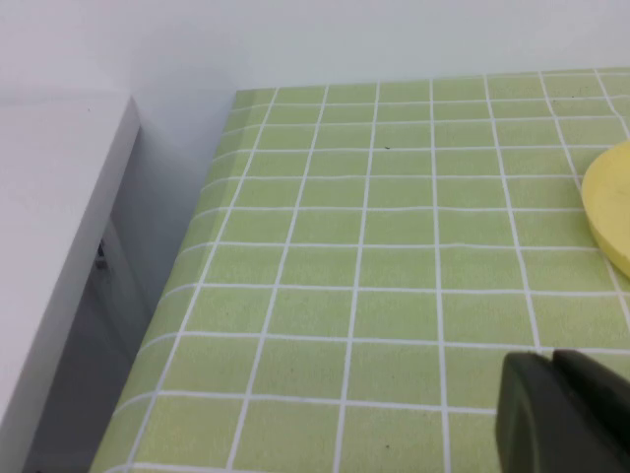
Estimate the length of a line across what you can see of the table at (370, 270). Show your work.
Real size ≈ 28.4 cm
Endpoints: (171, 270), (614, 270)
Size in pixels = 614 − 171 = 443 px
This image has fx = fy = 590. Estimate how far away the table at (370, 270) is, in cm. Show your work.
Depth = focal length × real size ÷ size in pixels = 590 × 28.4 ÷ 443 = 37.8 cm
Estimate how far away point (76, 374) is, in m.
0.74
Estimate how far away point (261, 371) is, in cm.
32.9
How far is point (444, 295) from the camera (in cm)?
36.0
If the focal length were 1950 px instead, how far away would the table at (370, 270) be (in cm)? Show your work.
Depth = focal length × real size ÷ size in pixels = 1950 × 28.4 ÷ 443 = 125.0 cm
